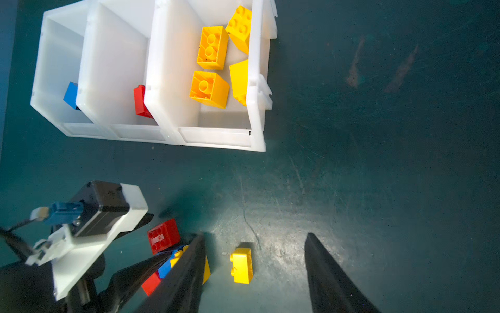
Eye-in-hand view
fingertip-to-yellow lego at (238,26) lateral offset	left 0.012 m
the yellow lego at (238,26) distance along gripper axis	0.188 m
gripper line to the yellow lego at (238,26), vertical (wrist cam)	up 0.112 m
